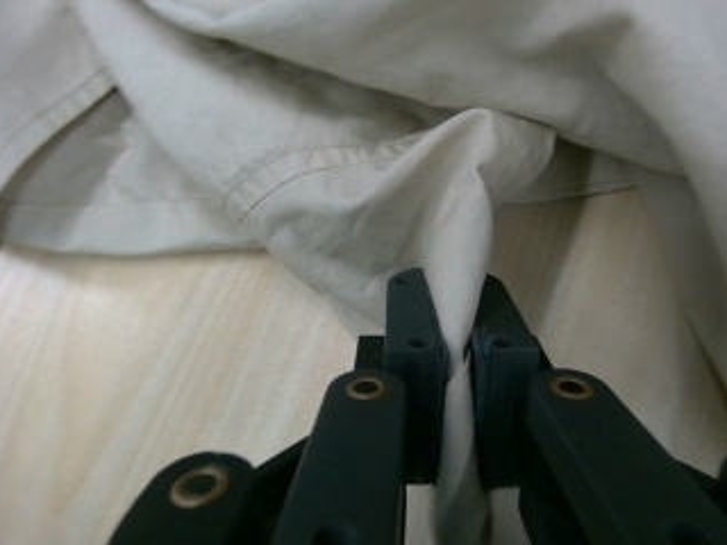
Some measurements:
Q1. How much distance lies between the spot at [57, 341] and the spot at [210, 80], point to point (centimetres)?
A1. About 8.9cm apart.

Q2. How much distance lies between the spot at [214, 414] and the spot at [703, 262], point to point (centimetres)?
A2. About 11.7cm apart.

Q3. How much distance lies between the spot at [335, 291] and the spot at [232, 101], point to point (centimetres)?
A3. About 5.8cm apart.

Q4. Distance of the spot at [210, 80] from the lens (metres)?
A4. Somewhere near 0.131m.

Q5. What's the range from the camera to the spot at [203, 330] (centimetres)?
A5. I'd say 13.8cm.

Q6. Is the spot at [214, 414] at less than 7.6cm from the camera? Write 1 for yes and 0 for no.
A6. 0

